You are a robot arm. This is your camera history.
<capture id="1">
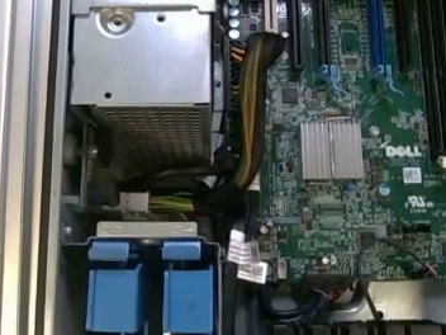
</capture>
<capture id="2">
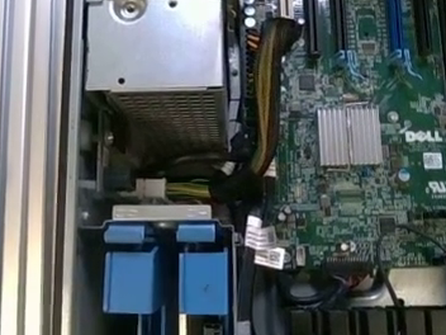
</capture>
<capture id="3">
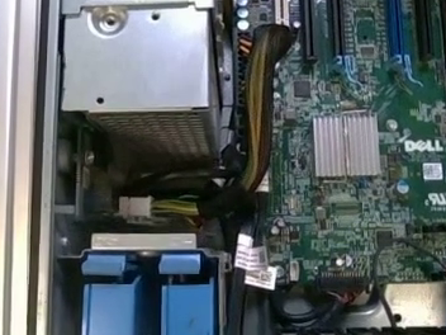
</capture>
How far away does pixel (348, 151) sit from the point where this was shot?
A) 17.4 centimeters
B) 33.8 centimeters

B

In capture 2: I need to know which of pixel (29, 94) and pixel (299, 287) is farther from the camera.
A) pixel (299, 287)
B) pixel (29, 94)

B

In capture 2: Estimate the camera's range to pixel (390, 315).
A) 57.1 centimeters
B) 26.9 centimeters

B

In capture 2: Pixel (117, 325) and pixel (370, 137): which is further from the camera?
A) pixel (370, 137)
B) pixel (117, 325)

A

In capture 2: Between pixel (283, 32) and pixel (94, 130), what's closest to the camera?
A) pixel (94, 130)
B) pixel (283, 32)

A

